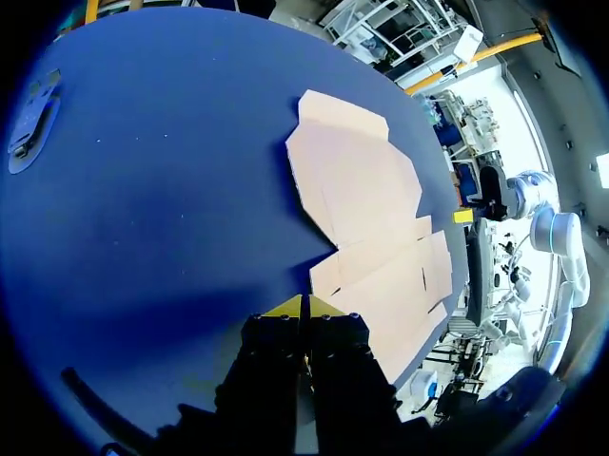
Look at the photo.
From where the picture was taken, the spot at pixel [343, 255] is about 19.0 centimetres away.
Looking at the spot at pixel [461, 183] and the spot at pixel [410, 77], the one further back is the spot at pixel [461, 183].
The camera is separated from the spot at pixel [174, 191] by 11.7 centimetres.
The z-distance from the camera to the spot at pixel [402, 227] is 26.7 centimetres.
Of the spot at pixel [402, 258] and the spot at pixel [182, 274], the one nearer the lens is the spot at pixel [182, 274].
